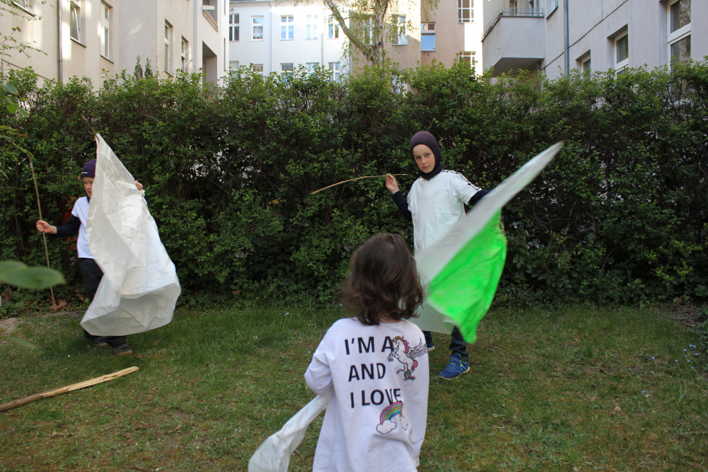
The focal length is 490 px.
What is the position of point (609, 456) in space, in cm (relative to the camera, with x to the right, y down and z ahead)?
(146, 126, 278)

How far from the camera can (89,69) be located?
1301 cm

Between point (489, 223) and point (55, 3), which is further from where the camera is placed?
point (55, 3)

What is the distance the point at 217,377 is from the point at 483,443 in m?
2.12

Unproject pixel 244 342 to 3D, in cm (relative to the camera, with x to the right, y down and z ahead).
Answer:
(-105, 102, 468)

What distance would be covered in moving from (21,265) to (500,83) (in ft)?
18.3

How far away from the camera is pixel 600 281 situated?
560 centimetres

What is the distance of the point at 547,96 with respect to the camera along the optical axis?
5.54m

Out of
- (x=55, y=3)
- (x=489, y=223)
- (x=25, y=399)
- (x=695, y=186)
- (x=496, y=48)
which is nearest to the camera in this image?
(x=489, y=223)

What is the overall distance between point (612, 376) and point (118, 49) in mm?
16296

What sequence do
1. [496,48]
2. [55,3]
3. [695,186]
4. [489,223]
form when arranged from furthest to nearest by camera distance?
[496,48], [55,3], [695,186], [489,223]

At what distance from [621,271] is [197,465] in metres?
5.07

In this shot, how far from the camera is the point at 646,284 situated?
576cm

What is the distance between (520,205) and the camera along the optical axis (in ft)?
18.7

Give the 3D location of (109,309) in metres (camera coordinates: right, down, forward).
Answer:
(-2.00, 0.60, 3.99)

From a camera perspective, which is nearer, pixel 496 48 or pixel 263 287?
pixel 263 287

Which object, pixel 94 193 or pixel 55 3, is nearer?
pixel 94 193

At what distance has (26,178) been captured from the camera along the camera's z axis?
5820 millimetres

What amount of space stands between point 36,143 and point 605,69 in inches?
435

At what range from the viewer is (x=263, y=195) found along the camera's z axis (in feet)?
19.4

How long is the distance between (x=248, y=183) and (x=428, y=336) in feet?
10.2

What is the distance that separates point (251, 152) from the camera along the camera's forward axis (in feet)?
18.8

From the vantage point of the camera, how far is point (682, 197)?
5.51 metres
